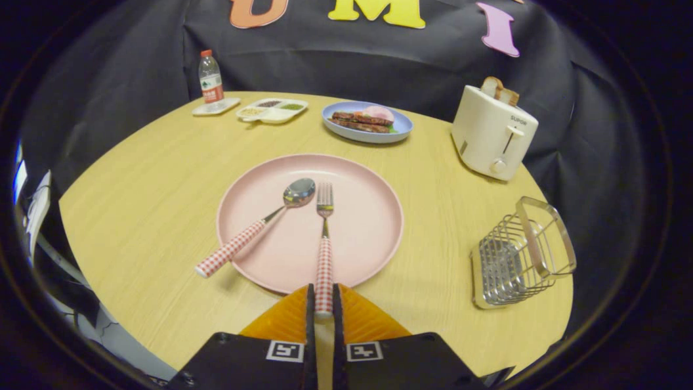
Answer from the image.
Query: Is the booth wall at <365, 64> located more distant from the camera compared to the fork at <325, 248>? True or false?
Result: True
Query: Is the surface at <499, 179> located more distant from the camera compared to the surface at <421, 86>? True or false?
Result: False
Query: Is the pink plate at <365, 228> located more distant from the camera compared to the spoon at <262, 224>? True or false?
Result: True
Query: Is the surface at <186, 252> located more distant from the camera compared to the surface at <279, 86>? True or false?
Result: False
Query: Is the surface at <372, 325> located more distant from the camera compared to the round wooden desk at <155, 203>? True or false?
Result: False
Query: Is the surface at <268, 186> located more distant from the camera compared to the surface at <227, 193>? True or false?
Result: True
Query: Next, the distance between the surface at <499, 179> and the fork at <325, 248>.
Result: Around 15.8 inches
